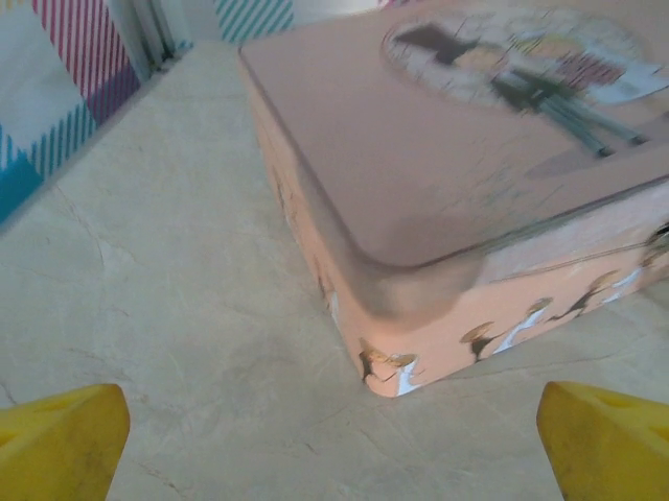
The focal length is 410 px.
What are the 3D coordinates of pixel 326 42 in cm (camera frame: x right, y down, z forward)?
(-0.1, -10.9, 21.1)

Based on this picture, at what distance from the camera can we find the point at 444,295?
122 millimetres

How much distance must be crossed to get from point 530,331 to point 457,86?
0.11 meters

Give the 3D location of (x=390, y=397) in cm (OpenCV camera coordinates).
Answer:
(2.6, 6.2, 17.4)

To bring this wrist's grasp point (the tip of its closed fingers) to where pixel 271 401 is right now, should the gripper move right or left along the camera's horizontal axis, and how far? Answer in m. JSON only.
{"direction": "left", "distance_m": 0.026}

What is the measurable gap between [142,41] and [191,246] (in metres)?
0.34

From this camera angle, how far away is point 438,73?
0.18 metres

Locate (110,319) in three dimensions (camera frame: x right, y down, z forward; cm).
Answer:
(-11.3, 3.5, 21.2)

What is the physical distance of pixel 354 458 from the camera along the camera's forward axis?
0.16 metres

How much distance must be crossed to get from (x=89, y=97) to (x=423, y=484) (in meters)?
0.45

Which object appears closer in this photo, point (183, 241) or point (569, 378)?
point (569, 378)

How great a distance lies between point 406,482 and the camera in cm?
15.3

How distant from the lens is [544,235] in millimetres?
118

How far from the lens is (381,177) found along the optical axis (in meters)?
0.14

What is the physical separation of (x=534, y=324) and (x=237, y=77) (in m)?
0.33

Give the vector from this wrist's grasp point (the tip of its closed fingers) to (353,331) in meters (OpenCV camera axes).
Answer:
(0.009, -0.004, 0.066)

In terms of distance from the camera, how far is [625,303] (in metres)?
0.20

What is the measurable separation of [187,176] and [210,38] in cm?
25.9

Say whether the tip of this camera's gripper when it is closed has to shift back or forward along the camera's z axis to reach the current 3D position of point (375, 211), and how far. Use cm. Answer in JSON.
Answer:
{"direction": "forward", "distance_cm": 3.4}

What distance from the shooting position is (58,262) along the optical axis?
0.24 m

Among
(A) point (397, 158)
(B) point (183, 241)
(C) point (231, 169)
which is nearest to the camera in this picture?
(A) point (397, 158)

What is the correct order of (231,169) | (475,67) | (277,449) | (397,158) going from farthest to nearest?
1. (231,169)
2. (475,67)
3. (277,449)
4. (397,158)

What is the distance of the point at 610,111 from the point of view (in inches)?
6.12

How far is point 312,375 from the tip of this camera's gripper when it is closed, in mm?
94

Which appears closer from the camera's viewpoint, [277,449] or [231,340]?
[277,449]

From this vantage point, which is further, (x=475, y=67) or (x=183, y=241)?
(x=183, y=241)

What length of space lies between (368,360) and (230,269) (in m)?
0.10
